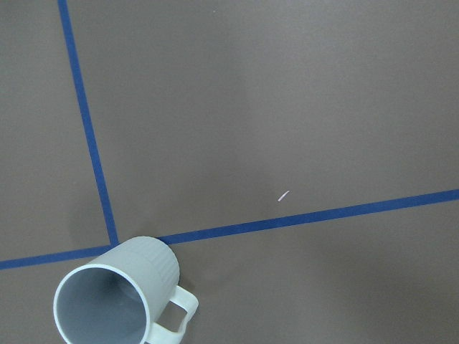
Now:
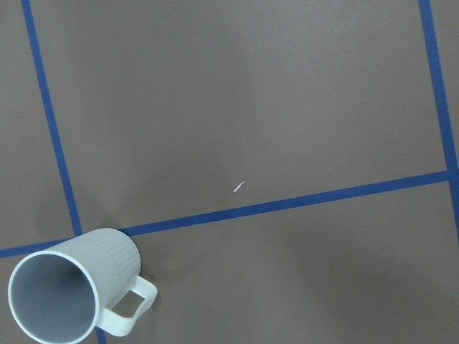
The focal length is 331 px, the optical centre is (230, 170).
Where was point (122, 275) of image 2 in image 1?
[166, 287]
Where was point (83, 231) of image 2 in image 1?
[120, 239]
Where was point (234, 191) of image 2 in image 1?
[278, 200]
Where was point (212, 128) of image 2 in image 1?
[257, 135]
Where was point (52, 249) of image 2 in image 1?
[99, 261]
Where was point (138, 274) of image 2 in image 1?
[177, 283]
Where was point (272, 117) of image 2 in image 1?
[320, 125]
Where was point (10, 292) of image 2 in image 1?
[55, 306]
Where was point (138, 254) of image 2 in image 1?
[177, 263]
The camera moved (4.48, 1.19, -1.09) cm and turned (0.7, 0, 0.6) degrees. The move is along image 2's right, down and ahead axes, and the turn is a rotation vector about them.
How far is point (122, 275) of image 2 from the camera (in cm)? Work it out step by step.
Same point in image 1: (166, 287)
Lens distortion: small
Corrected for the turn = (166, 287) rotated by (-0.7, 0, -0.6) degrees = (167, 292)
Disparity in x = 167 − 122 = 45 px
Pixels from centre = 167 − 230 = -63 px
Depth = (focal length × move right − pixels from centre × move ahead) / disparity = (331 × 4.48 − (-63) × (-1.09)) / 45 = (1482.88 − 68.67) / 45 = 1414.21 / 45 = 31.4 cm
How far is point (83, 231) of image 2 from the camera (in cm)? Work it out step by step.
Same point in image 1: (120, 239)
Lens distortion: small
Corrected for the turn = (120, 239) rotated by (-0.7, 0, -0.6) degrees = (120, 244)
Disparity in x = 120 − 83 = 37 px
Pixels from centre = 120 − 230 = -110 px
Depth = (focal length × move right − pixels from centre × move ahead) / disparity = (331 × 4.48 − (-110) × (-1.09)) / 37 = (1482.88 − 119.9) / 37 = 1362.98 / 37 = 36.8 cm
